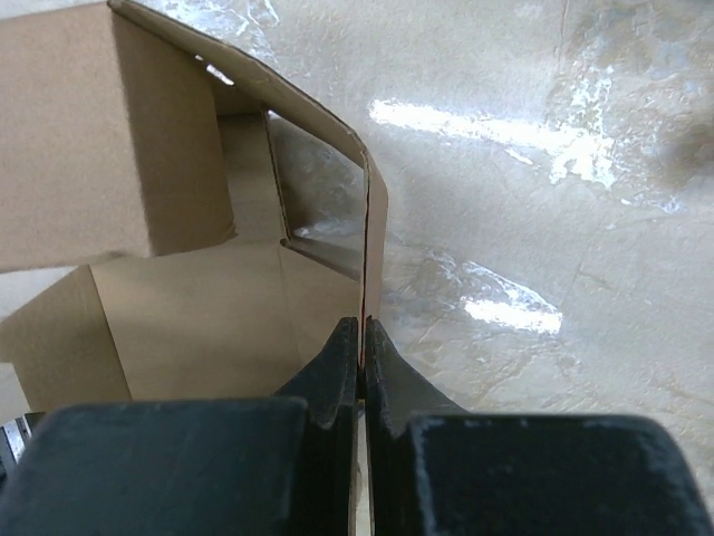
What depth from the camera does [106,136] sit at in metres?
0.10

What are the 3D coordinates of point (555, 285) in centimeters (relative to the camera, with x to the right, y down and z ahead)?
(9.3, 0.5, 21.4)

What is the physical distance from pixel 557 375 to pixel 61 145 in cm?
22.5

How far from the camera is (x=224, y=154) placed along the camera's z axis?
19.7cm

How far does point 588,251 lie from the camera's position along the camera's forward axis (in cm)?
21.0

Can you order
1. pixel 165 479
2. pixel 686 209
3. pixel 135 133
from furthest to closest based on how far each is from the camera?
1. pixel 686 209
2. pixel 135 133
3. pixel 165 479

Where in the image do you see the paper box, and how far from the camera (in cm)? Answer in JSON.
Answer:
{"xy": [191, 314], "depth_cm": 21.4}

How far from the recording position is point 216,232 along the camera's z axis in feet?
0.46

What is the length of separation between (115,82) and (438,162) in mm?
143

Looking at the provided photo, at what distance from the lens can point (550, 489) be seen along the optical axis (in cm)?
3.0

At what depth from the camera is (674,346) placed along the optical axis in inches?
8.52

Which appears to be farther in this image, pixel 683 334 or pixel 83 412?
pixel 683 334

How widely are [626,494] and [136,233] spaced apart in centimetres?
10.4

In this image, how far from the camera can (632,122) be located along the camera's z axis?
0.640ft

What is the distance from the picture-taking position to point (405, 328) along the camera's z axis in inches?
8.90

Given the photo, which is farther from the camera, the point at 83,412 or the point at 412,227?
the point at 412,227

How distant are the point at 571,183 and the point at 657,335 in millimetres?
89

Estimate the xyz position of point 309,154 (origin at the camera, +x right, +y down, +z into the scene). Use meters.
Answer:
(-0.027, -0.057, 0.210)
